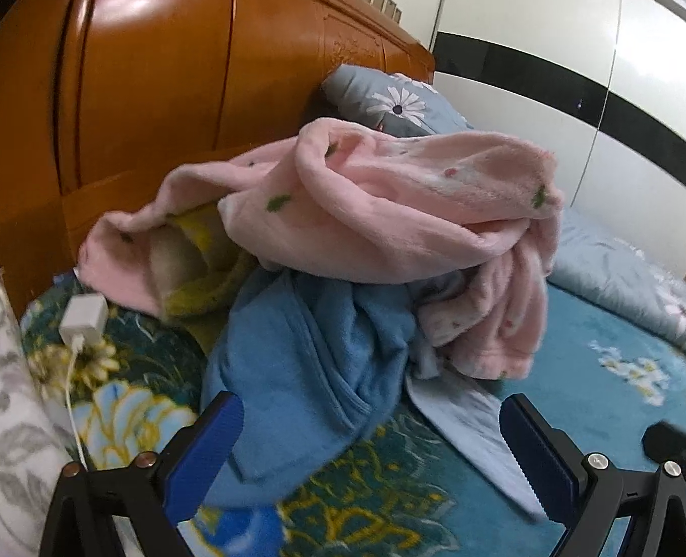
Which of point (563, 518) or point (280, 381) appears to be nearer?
point (563, 518)

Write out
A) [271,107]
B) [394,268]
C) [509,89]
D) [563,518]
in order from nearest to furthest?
[563,518] → [394,268] → [271,107] → [509,89]

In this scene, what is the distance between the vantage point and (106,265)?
28.7cm

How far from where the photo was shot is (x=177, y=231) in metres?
0.312

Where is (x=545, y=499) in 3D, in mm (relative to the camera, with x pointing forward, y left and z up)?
(60, -59, -65)

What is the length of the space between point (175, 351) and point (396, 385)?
21.4 cm

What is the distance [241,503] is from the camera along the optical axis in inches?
6.33

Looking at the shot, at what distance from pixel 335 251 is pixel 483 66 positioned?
1.907 metres

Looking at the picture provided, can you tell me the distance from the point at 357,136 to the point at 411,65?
1.204m

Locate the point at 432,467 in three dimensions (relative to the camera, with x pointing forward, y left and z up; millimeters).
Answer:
(217, -73, -158)

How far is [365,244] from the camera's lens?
7.63 inches

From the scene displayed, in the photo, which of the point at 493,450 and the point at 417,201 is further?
the point at 493,450

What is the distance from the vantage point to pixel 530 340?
0.260 metres

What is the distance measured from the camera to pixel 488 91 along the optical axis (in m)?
1.426

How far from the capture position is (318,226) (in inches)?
8.09

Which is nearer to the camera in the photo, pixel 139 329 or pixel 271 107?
pixel 139 329

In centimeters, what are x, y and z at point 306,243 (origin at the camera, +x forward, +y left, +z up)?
(20.7, 2.5, 2.4)

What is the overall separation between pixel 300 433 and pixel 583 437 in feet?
1.041

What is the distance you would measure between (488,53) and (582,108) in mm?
638

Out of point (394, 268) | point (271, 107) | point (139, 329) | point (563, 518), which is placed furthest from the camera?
point (271, 107)

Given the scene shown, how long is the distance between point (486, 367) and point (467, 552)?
17.1 centimetres

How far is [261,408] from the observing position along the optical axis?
198 mm

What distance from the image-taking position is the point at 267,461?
17.4 cm
